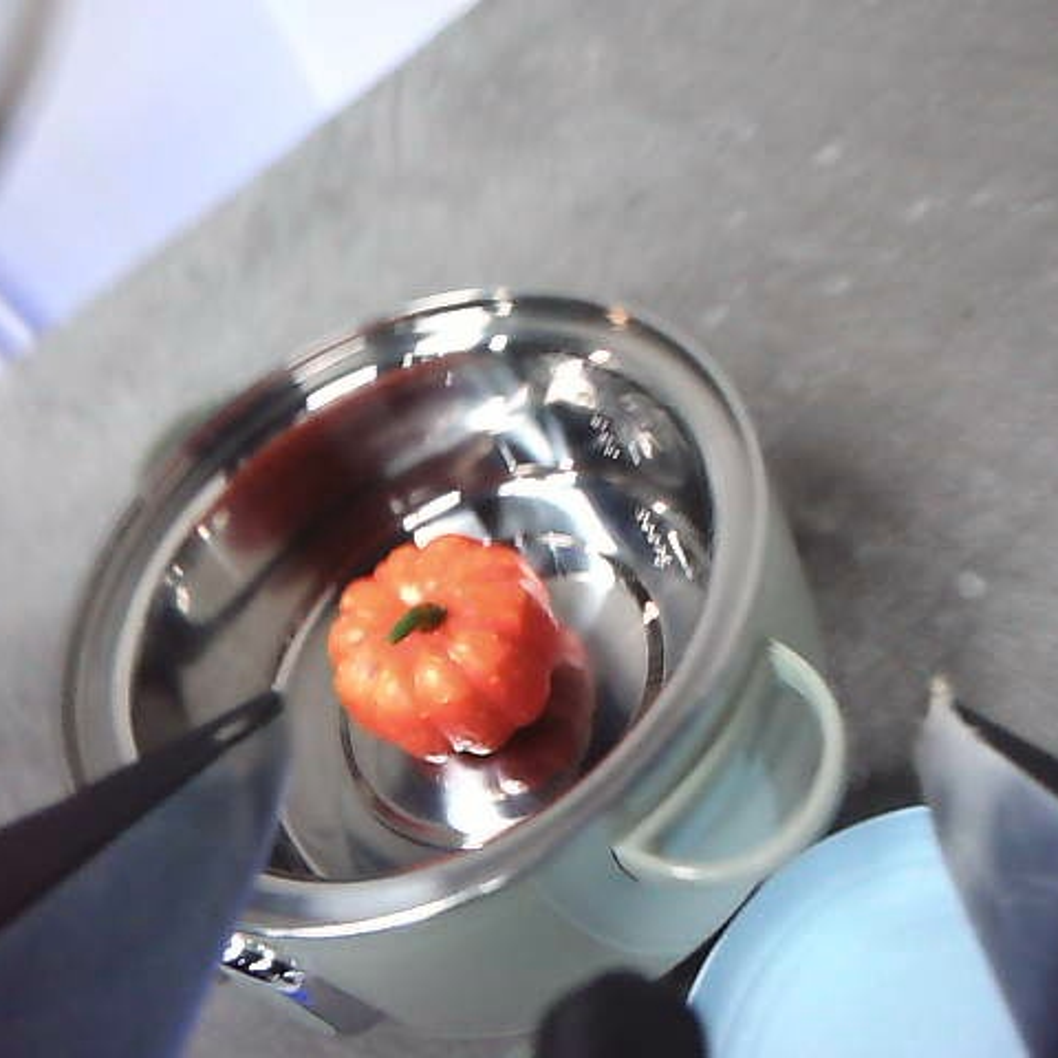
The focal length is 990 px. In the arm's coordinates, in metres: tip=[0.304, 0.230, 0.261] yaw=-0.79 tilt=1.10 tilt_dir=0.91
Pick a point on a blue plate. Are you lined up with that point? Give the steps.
Blue plate: at (856, 970)
Spot straight below the gripper: below the picture
Error right in the picture ≈ 0.030 m
Error up in the picture ≈ 0.037 m
Picture right, in the arm's axes = (cos(yaw), sin(yaw)) = (cos(-0.79), sin(-0.79)) = (0.704, -0.710)
Picture up, in the arm's axes = (-sin(yaw), cos(yaw)) = (0.710, 0.704)
Move = error right * picture right + error up * picture up = 0.030 * (0.704, -0.710) + 0.037 * (0.710, 0.704) = (0.047, 0.005) m
Target = tip + move = (0.304, 0.230) + (0.047, 0.005) = (0.351, 0.235) m
Length of the move = sqrt(0.047^2 + 0.005^2) = 0.047 m
Lined up (within 0.02 m)? 0.047 >= 0.02, so no
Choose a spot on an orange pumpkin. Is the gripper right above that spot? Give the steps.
Orange pumpkin: at (444, 644)
Spot straight below the gripper: below the picture
Error right in the picture ≈ -0.087 m
Error up in the picture ≈ 0.116 m
Picture right, in the arm's axes = (cos(yaw), sin(yaw)) = (cos(-0.79), sin(-0.79)) = (0.704, -0.710)
Picture up, in the arm's axes = (-sin(yaw), cos(yaw)) = (0.710, 0.704)
Move = error right * picture right + error up * picture up = -0.087 * (0.704, -0.710) + 0.116 * (0.710, 0.704) = (0.021, 0.143) m
Target = tip + move = (0.304, 0.230) + (0.021, 0.143) = (0.325, 0.373) m
Length of the move = sqrt(0.021^2 + 0.143^2) = 0.145 m
Lined up (within 0.02 m)? 0.145 >= 0.02, so no
